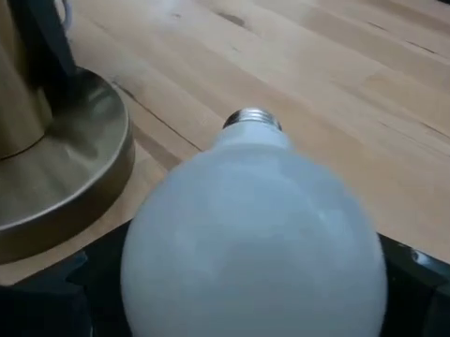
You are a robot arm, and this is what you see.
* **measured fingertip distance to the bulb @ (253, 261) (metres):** 0.052
